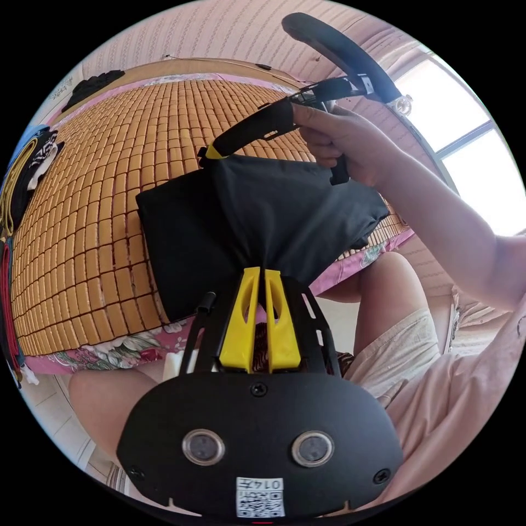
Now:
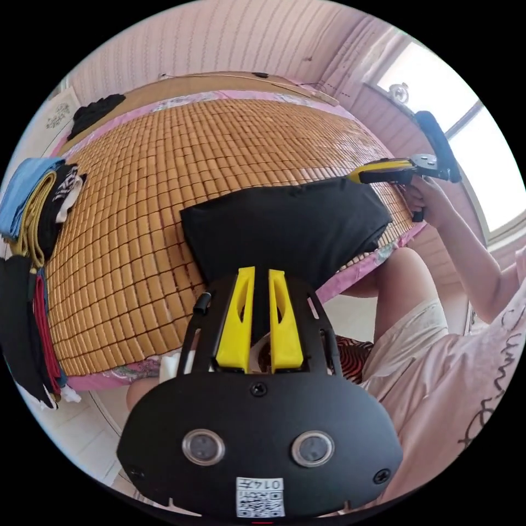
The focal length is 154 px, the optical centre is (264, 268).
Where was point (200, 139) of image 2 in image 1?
[180, 111]
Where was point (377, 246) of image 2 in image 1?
[366, 244]
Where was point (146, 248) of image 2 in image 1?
[92, 216]
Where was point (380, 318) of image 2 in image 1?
[363, 327]
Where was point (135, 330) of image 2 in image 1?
[70, 312]
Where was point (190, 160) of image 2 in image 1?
[162, 128]
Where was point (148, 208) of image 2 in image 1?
[105, 173]
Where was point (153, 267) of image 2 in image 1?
[94, 239]
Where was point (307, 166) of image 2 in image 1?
[294, 149]
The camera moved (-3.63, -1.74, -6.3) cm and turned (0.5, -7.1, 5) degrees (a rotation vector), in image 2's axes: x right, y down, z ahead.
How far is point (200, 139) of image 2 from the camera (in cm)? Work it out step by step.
In image 1: (180, 111)
Lens distortion: too large to triangulate
Depth: about 32.7 cm
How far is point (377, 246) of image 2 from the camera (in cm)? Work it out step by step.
In image 1: (366, 244)
Lens distortion: too large to triangulate
Depth: about 35.5 cm
